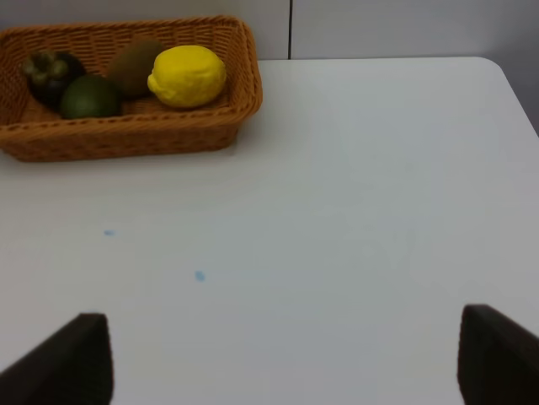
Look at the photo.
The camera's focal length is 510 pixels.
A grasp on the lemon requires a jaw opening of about 8 centimetres.
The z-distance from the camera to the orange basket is 48 centimetres.
